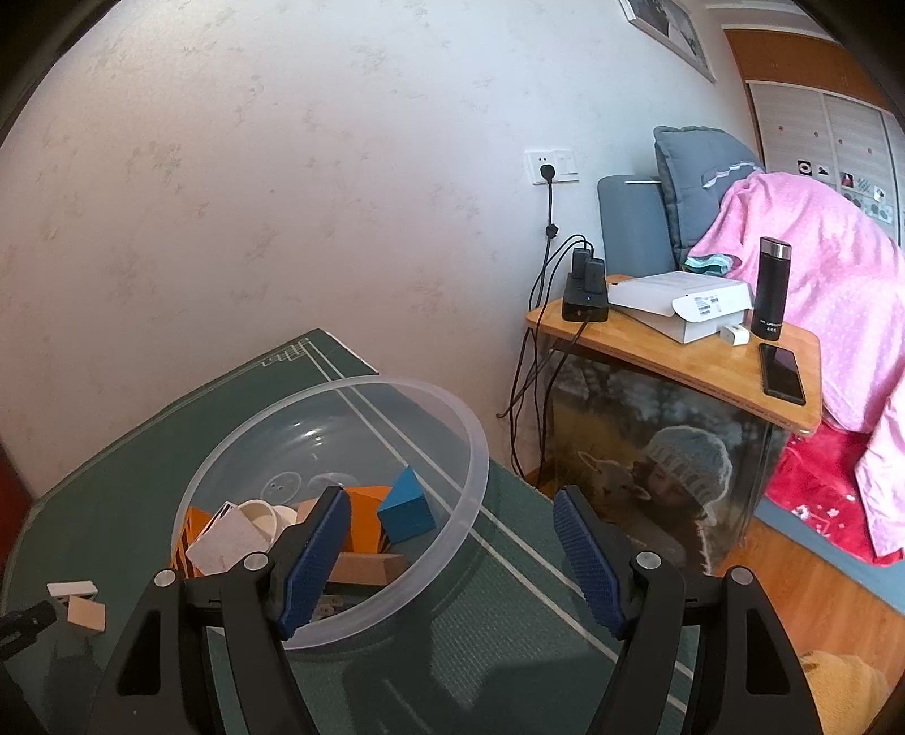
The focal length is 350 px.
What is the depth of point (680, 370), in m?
0.442
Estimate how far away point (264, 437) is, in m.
0.266
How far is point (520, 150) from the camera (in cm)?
62.1
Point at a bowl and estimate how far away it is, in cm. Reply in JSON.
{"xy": [347, 432], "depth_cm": 28.4}
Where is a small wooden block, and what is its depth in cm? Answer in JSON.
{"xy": [375, 570], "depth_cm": 14.3}
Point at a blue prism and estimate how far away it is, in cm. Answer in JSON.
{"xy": [403, 514], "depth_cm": 17.6}
